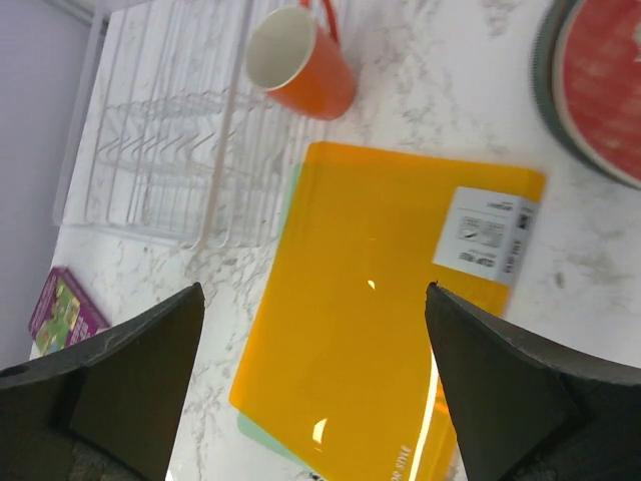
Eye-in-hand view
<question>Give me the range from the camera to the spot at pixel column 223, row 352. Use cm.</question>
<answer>47.9 cm.</answer>
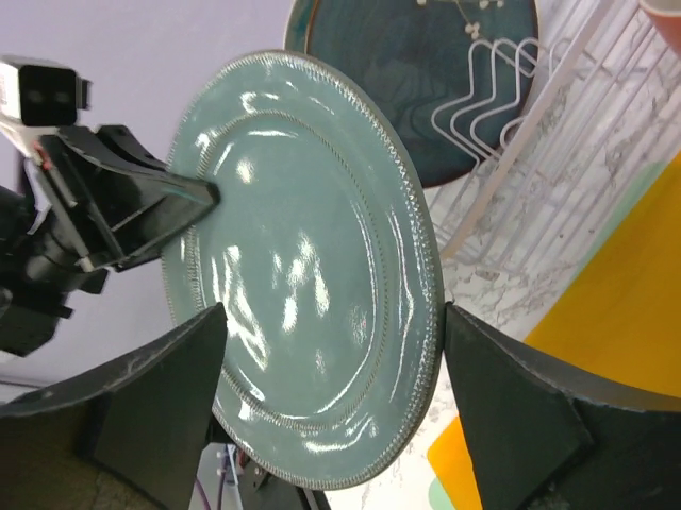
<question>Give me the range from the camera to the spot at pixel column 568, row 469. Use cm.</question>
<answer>6.7 cm.</answer>
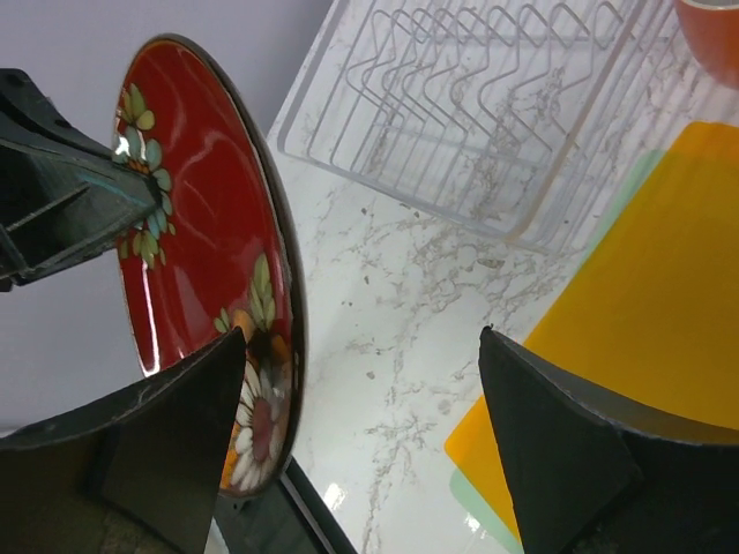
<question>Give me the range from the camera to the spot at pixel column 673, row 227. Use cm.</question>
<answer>31.0 cm.</answer>
